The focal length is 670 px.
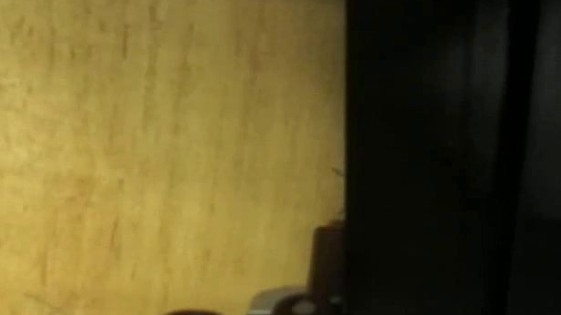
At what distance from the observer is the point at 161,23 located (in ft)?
0.507

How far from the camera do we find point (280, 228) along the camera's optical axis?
0.168m

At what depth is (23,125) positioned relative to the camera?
165mm

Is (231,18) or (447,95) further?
(231,18)

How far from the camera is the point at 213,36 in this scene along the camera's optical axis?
154 millimetres

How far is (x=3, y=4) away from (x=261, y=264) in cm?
8.4

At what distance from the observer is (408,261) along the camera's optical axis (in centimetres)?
14.4

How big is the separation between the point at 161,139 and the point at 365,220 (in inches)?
2.10

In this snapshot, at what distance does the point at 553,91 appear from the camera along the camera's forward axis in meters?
0.128

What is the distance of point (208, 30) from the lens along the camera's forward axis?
0.505 feet

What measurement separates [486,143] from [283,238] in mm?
59

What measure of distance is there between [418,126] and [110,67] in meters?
0.072

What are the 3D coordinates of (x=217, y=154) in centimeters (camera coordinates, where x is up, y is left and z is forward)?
(0.1, 1.5, 16.3)

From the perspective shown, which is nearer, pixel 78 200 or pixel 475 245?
pixel 475 245

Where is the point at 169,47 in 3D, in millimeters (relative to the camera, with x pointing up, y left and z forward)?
(25, 25, 156)

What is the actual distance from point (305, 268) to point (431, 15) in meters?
0.075

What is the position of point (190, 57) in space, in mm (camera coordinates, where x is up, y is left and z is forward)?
(23, 20, 156)

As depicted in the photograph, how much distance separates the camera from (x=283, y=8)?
0.151 m

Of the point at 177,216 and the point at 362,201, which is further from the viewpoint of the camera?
the point at 177,216

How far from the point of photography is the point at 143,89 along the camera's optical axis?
0.160m

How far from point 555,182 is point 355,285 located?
0.162 feet
